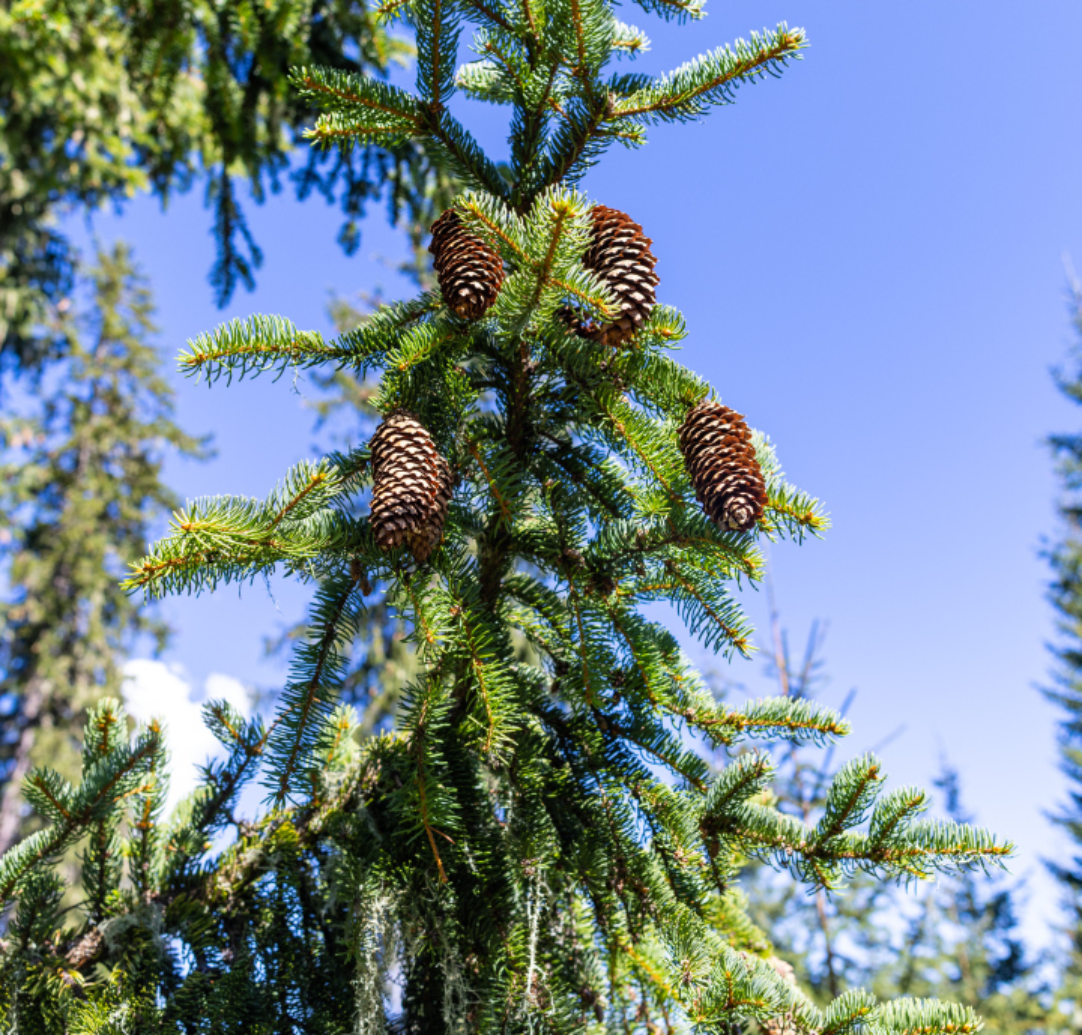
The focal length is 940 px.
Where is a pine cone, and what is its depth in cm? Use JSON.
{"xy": [408, 485], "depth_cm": 65.0}
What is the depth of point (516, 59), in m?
0.84
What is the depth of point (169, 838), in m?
0.85
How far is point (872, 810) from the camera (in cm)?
69.7
